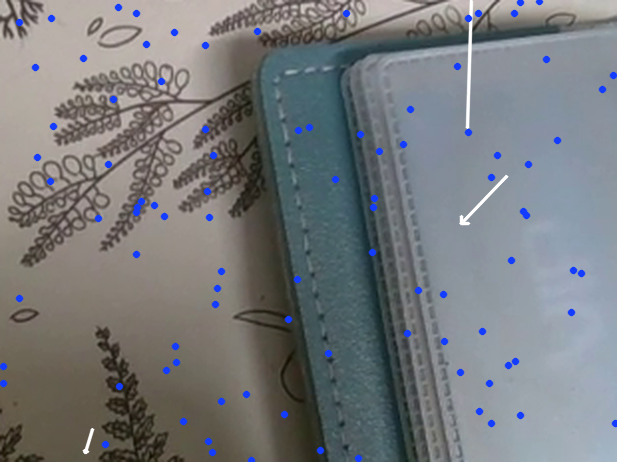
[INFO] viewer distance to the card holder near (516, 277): 116 millimetres
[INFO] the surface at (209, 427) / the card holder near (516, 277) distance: 48 millimetres
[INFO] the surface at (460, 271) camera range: 111 millimetres
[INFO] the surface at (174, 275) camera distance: 104 millimetres
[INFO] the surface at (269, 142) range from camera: 103 millimetres
